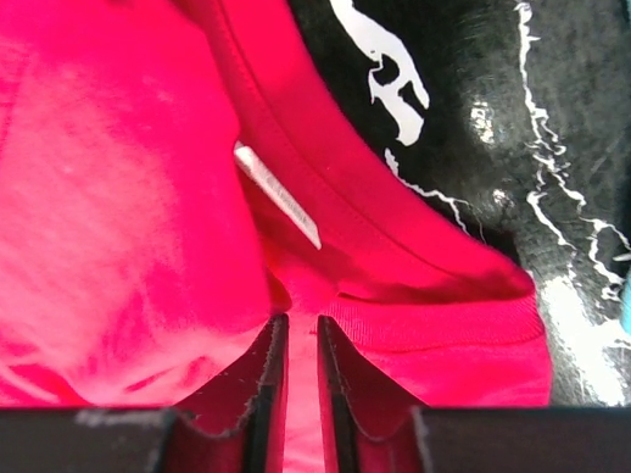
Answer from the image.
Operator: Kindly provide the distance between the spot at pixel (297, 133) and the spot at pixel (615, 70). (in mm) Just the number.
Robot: 80
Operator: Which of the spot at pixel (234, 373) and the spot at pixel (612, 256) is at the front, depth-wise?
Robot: spot at pixel (234, 373)
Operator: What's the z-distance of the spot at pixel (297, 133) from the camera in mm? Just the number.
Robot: 132
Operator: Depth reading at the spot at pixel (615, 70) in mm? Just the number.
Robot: 118
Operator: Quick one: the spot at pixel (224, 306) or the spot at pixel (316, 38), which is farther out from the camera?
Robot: spot at pixel (224, 306)
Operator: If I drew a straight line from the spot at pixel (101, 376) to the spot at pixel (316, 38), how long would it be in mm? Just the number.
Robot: 166
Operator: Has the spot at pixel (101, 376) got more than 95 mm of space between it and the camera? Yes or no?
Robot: yes
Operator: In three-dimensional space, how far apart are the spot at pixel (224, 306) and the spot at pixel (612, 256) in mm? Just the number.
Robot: 123
